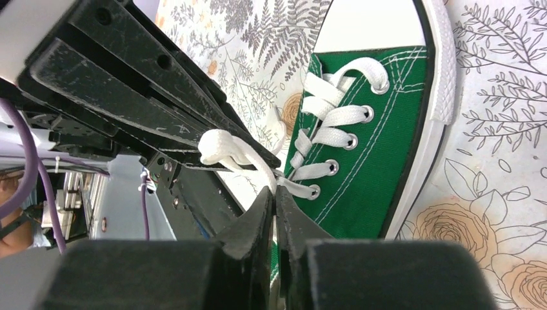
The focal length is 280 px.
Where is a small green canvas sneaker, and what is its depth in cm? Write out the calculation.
Pixel: (375, 116)
Edge pixels: (303, 98), (443, 132)
Size in the image = √((443 - 303)² + (132 - 98)²) = 144 px
Physical size ≈ 8.0 cm
Depth = focal length · physical size / size in the image = 280 · 8.0 / 144 = 15.6 cm
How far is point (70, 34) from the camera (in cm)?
12.6
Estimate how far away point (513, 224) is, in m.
0.135
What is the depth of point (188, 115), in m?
0.147
